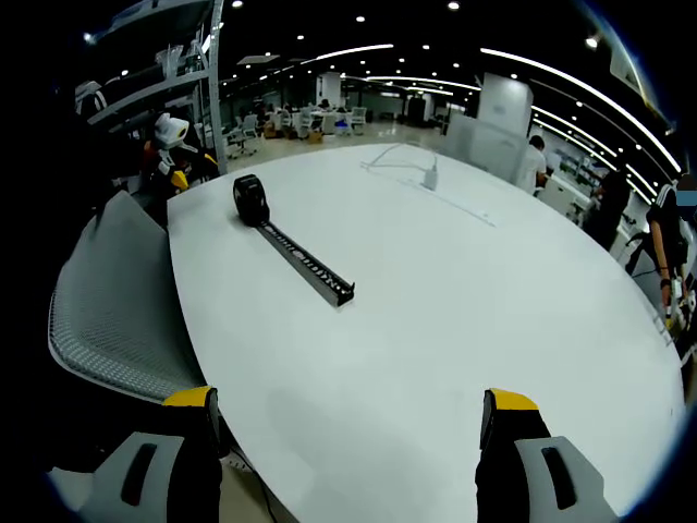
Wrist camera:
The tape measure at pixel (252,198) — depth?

36.4cm

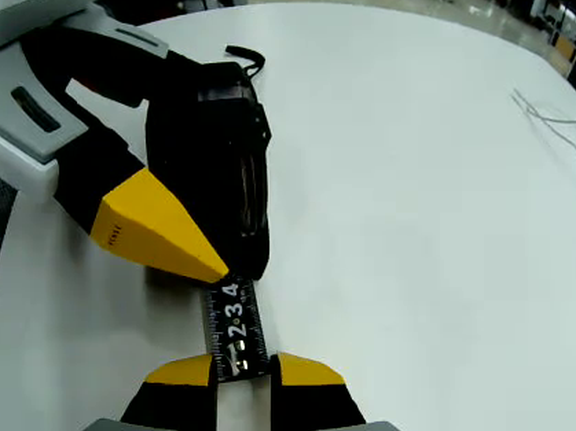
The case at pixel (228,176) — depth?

10.8cm

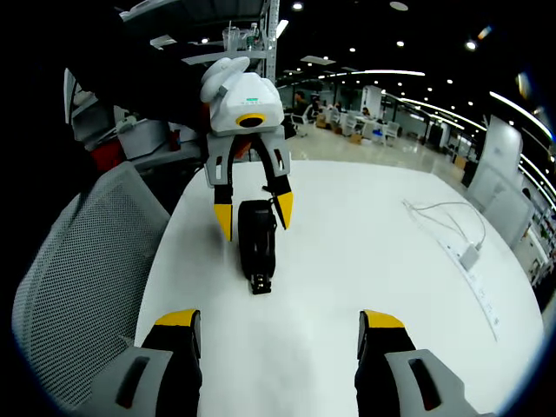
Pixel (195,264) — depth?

25.0cm

